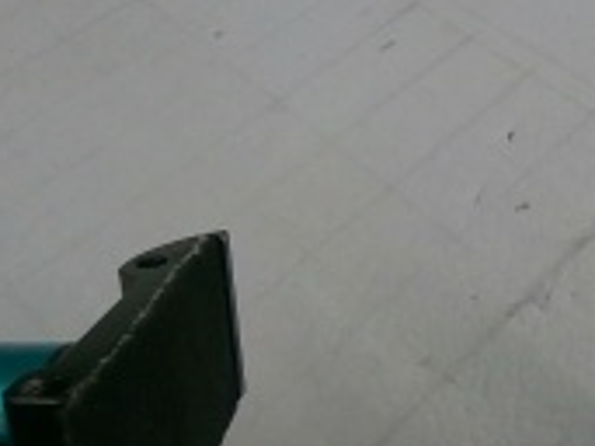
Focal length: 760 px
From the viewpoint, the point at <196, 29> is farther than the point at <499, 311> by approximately 5.8 centimeters.
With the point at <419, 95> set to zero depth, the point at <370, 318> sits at -3.1 centimeters.
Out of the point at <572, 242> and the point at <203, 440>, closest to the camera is the point at <203, 440>.
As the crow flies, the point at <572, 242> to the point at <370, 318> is 4.6 centimeters.
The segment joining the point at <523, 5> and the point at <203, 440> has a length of 15.0 centimeters.
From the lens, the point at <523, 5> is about 19.4 centimeters away.
